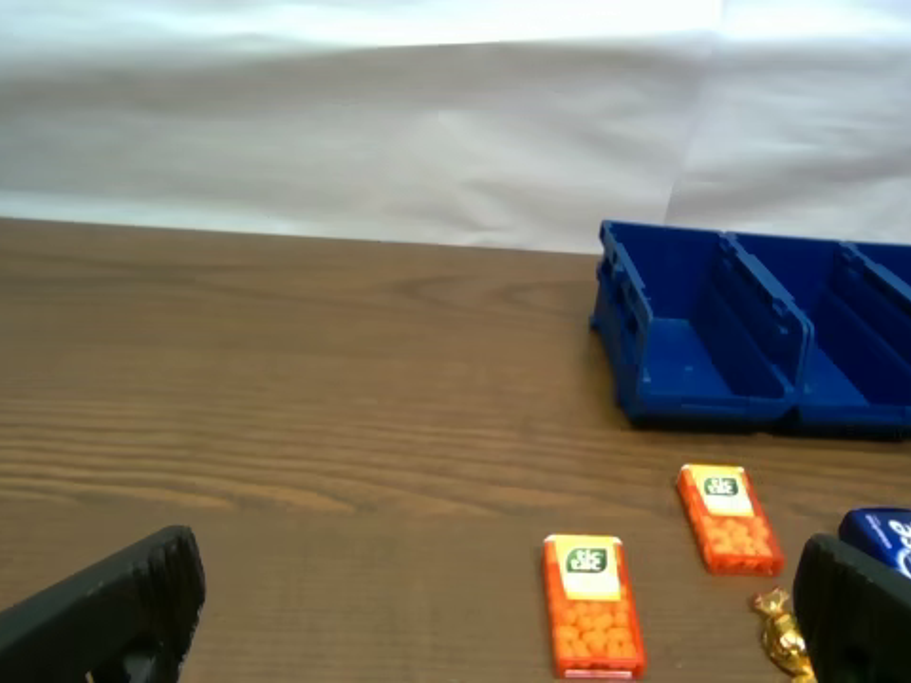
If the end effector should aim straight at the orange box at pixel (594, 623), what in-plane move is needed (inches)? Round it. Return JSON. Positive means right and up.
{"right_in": 2, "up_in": -6}
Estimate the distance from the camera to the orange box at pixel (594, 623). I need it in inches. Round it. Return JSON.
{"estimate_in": 10}
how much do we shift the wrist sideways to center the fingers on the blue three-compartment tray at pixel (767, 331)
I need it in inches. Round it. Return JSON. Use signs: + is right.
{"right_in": 6}
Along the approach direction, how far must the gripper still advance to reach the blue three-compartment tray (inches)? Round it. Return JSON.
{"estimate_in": 12}
